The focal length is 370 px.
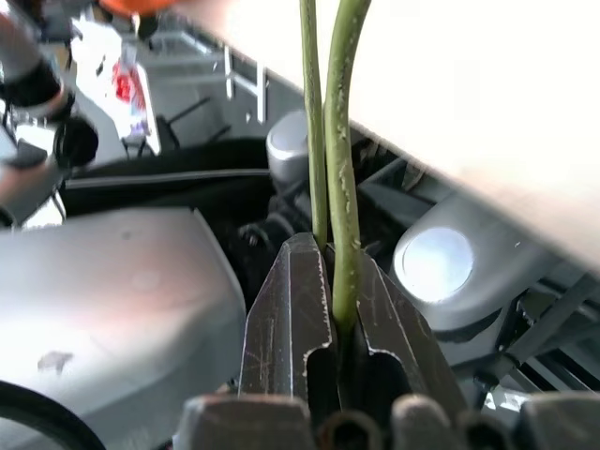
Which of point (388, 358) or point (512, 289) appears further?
point (512, 289)

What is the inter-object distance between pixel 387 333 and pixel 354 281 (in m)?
0.010

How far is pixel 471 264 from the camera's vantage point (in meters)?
0.269

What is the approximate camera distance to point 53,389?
8.73 inches

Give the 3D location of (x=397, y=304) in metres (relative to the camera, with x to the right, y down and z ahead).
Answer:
(0.019, 0.015, 0.066)

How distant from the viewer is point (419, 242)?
0.300m

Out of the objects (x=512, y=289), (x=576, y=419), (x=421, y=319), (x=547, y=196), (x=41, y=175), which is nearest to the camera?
(x=576, y=419)

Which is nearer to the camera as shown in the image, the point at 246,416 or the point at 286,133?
the point at 246,416

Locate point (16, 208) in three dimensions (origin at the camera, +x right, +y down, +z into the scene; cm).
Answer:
(-30.8, -1.6, 40.4)

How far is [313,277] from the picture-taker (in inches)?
2.73

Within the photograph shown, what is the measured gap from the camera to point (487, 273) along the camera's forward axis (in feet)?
0.867

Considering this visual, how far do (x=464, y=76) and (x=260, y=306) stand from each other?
5.20 inches

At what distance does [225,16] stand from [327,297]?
260mm

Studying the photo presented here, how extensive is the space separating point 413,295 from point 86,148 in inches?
15.72

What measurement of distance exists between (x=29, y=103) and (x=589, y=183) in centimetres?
46.7

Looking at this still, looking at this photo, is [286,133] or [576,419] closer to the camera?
[576,419]

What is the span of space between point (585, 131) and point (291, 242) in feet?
0.367

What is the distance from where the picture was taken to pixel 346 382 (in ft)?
0.208

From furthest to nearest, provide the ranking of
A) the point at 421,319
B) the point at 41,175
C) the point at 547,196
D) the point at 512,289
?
the point at 41,175 → the point at 512,289 → the point at 547,196 → the point at 421,319

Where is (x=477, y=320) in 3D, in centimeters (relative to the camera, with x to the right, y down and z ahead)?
(14.0, 7.4, 27.9)

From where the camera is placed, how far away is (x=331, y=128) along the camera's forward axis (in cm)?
6.2

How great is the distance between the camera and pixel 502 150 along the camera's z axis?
14.5 centimetres

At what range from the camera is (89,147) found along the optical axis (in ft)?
1.441
